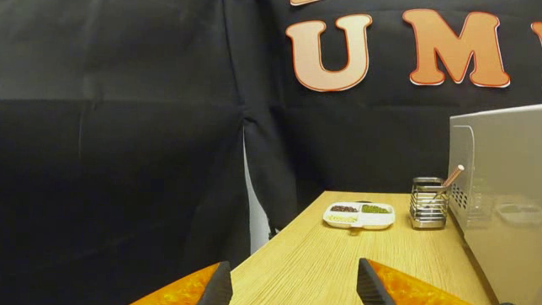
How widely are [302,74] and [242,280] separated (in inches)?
32.04

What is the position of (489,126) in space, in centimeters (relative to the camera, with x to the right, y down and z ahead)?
(30.7, -4.0, 28.7)

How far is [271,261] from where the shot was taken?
383mm

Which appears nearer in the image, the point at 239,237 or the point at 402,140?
the point at 402,140

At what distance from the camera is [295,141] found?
1.036 meters

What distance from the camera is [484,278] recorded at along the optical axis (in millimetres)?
242

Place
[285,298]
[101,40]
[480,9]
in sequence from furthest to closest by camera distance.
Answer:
1. [480,9]
2. [101,40]
3. [285,298]

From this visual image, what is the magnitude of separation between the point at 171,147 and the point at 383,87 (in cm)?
69.9

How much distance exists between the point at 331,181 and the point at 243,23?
0.812 metres

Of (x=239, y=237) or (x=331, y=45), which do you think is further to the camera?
(x=239, y=237)

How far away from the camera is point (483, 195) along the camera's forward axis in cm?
29.9

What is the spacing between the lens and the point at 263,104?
3.426ft

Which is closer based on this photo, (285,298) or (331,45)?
(285,298)

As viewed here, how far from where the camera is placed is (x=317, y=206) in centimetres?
70.3

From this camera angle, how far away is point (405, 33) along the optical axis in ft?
2.445

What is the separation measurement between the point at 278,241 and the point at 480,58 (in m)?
0.893

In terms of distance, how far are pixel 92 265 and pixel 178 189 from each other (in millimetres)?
348

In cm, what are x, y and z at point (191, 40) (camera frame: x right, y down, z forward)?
(-27.3, -42.9, 81.1)

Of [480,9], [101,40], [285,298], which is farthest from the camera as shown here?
[480,9]

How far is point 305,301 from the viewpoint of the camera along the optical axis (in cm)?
27.3

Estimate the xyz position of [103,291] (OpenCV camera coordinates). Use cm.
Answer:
(-40.5, 37.5, 47.2)

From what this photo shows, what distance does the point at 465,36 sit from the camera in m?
0.653

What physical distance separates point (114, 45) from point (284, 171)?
81.0 centimetres
